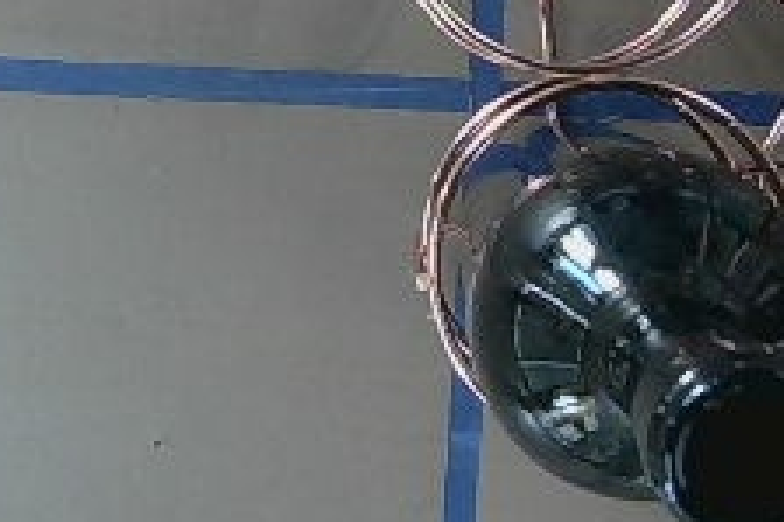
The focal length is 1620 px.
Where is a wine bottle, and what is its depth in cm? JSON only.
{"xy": [645, 296], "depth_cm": 30.3}
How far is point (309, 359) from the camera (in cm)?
48.7
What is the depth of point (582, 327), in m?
0.31
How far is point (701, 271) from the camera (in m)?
0.31
